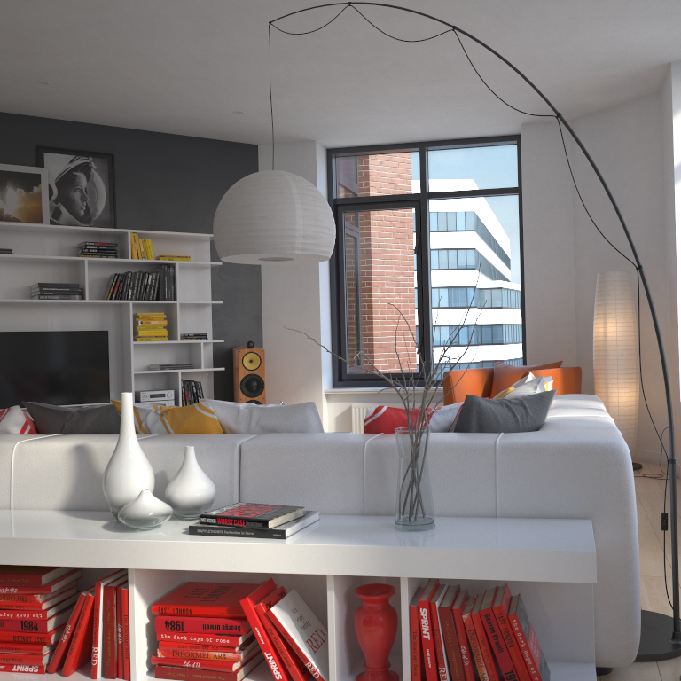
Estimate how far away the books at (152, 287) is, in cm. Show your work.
Edge pixels: (152, 272), (150, 300)
Real size ≈ 24.8 cm
Size in the image = √((152 - 150)² + (300 - 272)²) = 28 px
Focal length ≈ 790 px
Depth = focal length × real size / size in the image = 790 × 24.8 / 28 = 699.7 cm
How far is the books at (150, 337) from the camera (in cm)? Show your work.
Edge pixels: (134, 338), (168, 337)
Real size ≈ 29.5 cm
Size in the image = √((168 - 134)² + (338 - 337)²) = 34 px
Depth = focal length × real size / size in the image = 790 × 29.5 / 34 = 685.4 cm
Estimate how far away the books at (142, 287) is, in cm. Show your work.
Edge pixels: (145, 271), (140, 300)
Real size ≈ 24.6 cm
Size in the image = √((145 - 140)² + (300 - 271)²) = 29 px
Depth = focal length × real size / size in the image = 790 × 24.6 / 29 = 670.1 cm
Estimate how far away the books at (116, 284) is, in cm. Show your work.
Edge pixels: (118, 273), (112, 299)
Real size ≈ 23.5 cm
Size in the image = √((118 - 112)² + (299 - 273)²) = 27 px
Depth = focal length × real size / size in the image = 790 × 23.5 / 27 = 687.6 cm
